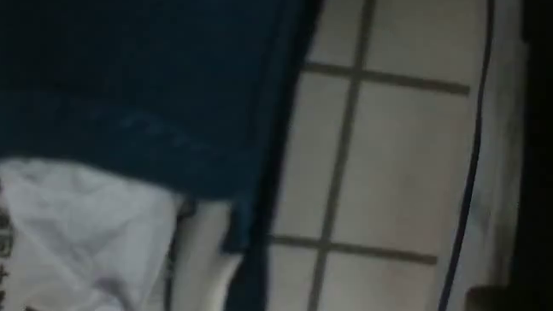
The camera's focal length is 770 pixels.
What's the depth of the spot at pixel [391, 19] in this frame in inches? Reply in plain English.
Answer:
It's 6.7 inches away.
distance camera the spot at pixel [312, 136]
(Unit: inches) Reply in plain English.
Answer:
Somewhere near 6.8 inches.
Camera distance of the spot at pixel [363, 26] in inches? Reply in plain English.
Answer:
The camera is 6.7 inches from the spot at pixel [363, 26].
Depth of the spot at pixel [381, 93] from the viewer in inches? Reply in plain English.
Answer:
It's roughly 6.9 inches from the lens.
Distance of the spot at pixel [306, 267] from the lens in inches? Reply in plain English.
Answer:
The depth is 7.0 inches.
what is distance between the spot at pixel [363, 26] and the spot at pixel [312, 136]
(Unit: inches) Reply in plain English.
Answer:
roughly 1.0 inches
